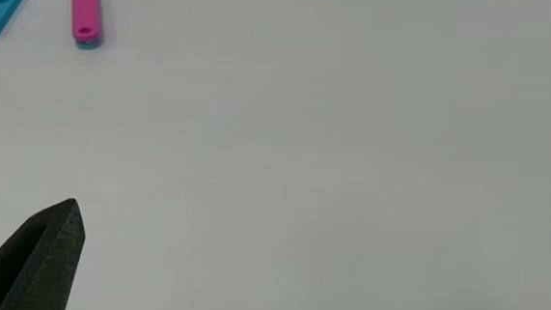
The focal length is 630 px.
The depth of pixel (160,4) is 54.2 centimeters.
The depth of pixel (343,142) is 38.3 centimeters.
The direct distance between pixel (343,142) and pixel (63,31) works out to 25.1 centimeters.
Comparing how far pixel (426,298) and pixel (55,237) are from the camera, the farther is pixel (426,298).
